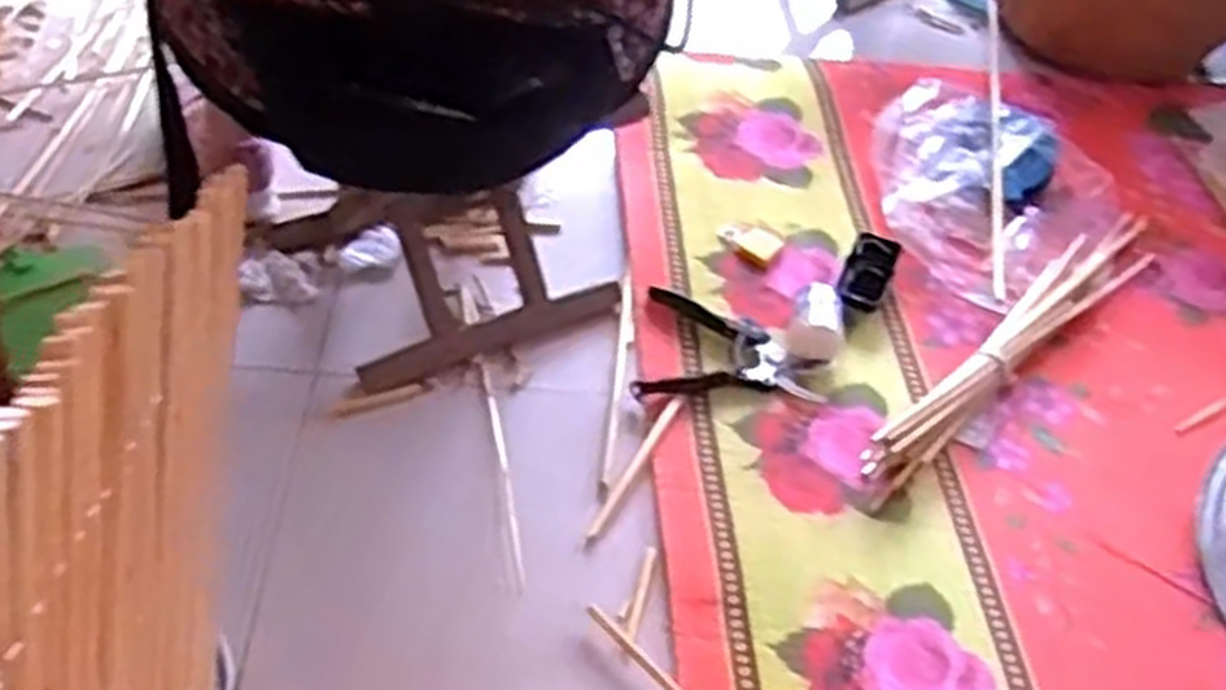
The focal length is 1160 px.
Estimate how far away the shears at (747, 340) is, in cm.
113.1
